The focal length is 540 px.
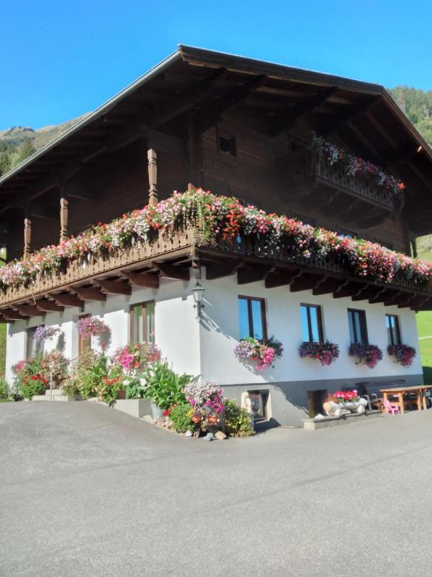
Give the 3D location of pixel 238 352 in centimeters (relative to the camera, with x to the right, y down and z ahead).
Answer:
(62, 174, 1480)

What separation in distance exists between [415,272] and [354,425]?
7674 millimetres

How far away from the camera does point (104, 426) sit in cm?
1263

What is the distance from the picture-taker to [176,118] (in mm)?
15738

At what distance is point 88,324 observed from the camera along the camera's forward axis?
16.9 metres

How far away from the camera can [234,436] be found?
13.3 m

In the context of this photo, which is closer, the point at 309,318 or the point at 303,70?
the point at 303,70

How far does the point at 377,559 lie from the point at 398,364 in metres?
17.6

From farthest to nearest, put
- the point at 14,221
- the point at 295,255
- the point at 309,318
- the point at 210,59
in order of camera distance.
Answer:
the point at 14,221
the point at 309,318
the point at 295,255
the point at 210,59

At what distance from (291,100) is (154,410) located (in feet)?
35.2

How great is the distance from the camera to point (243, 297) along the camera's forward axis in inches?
619

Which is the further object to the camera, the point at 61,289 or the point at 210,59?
the point at 61,289

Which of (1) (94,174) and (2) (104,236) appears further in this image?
(1) (94,174)

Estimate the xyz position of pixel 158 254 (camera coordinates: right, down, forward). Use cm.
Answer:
(-139, -82, 1311)

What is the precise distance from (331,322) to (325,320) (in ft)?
1.28

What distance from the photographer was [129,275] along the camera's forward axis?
564 inches

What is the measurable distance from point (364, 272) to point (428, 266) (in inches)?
202

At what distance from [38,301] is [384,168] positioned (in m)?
14.8

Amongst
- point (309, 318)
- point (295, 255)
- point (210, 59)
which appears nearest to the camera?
point (210, 59)

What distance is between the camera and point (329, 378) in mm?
17873

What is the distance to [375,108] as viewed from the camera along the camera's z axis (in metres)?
20.0

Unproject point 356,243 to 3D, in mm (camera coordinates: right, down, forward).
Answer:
(4488, -1423, 17046)

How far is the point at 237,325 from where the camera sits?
1517 cm
